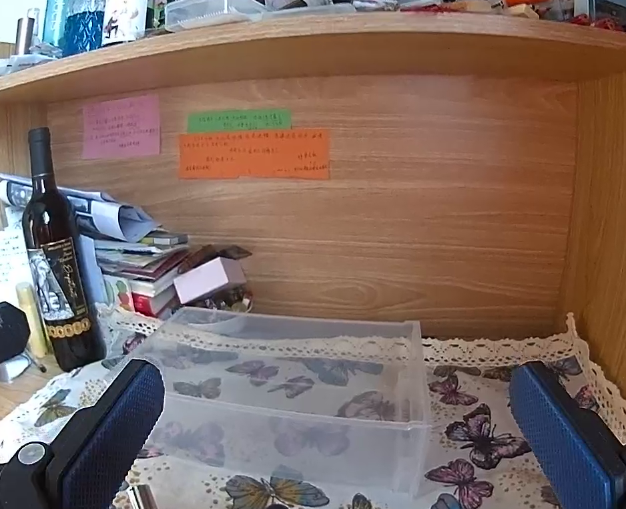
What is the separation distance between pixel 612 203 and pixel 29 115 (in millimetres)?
792

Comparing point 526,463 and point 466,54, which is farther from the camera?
point 466,54

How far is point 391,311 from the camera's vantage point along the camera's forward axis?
1.768 ft

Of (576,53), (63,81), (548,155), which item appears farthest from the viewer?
(548,155)

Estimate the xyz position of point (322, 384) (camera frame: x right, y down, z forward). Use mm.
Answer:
(9, 137, 421)

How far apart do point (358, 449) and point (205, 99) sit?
1.473 ft

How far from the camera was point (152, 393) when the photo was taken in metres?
0.103

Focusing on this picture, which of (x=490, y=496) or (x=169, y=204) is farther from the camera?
(x=169, y=204)

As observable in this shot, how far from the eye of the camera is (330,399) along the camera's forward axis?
0.396 m

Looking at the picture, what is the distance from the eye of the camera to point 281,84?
0.481 meters

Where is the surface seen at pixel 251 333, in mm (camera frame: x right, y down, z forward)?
(-69, 89, 456)

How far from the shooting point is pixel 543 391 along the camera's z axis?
3.40 inches

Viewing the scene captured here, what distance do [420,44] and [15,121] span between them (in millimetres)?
573

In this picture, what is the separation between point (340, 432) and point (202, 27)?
30.9 centimetres

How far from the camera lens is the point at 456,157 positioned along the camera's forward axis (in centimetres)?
46.9

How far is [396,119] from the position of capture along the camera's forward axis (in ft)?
1.542

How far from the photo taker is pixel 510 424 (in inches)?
12.88

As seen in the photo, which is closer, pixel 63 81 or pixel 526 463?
pixel 526 463

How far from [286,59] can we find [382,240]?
25.8 centimetres

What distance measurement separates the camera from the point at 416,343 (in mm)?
358

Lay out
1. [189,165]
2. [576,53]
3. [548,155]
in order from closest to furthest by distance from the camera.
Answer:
[576,53] < [548,155] < [189,165]

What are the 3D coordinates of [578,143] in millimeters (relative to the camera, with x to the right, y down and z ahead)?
(323, -137, 416)

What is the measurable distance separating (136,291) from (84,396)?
0.484 feet
